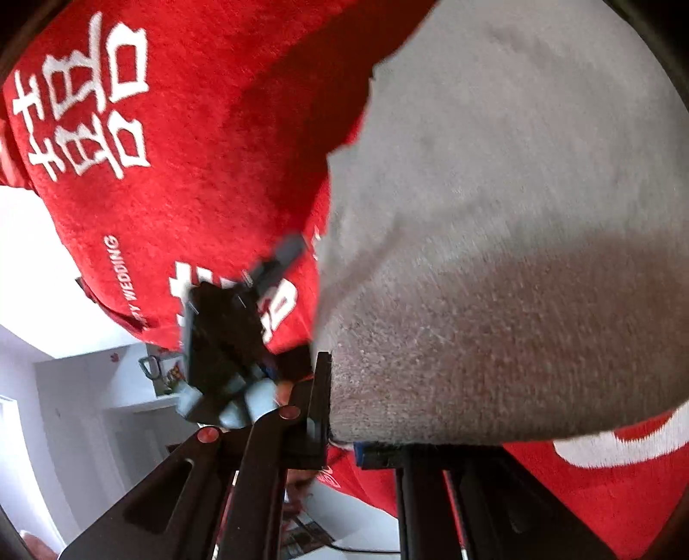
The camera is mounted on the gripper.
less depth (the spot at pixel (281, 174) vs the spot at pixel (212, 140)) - The spot at pixel (212, 140).
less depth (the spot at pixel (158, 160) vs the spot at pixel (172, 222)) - The spot at pixel (158, 160).
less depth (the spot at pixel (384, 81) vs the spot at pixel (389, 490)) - The spot at pixel (384, 81).
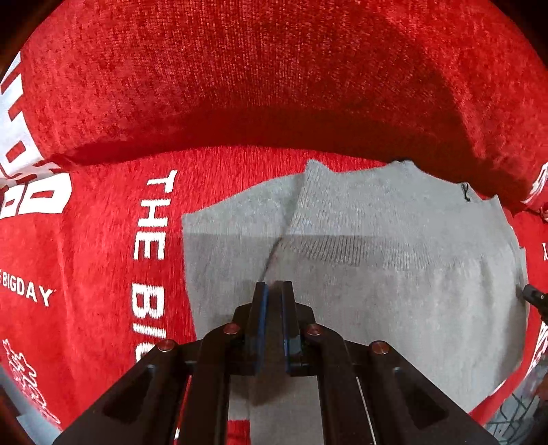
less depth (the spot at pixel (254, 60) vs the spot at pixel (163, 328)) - The spot at pixel (254, 60).
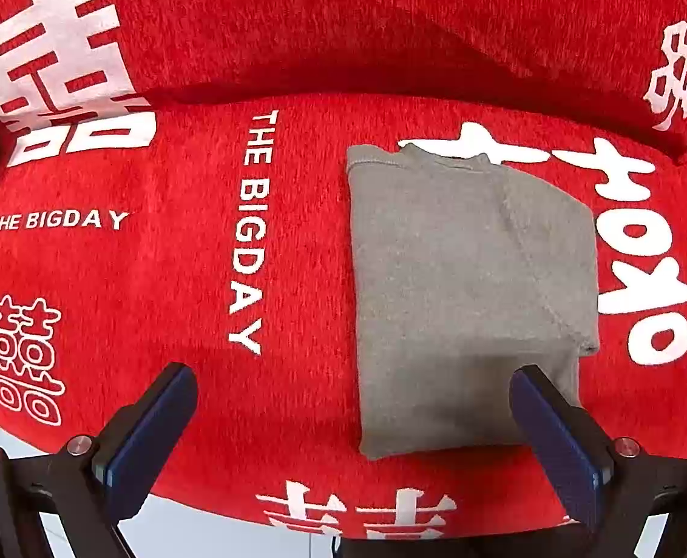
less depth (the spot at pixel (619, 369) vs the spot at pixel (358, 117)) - The spot at pixel (619, 369).
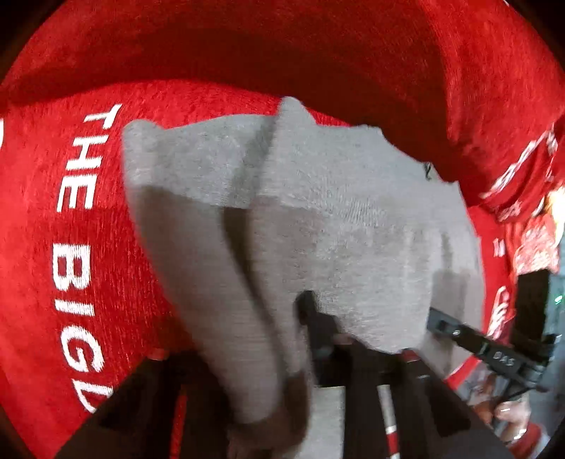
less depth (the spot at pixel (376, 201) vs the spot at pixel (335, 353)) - The spot at pixel (335, 353).
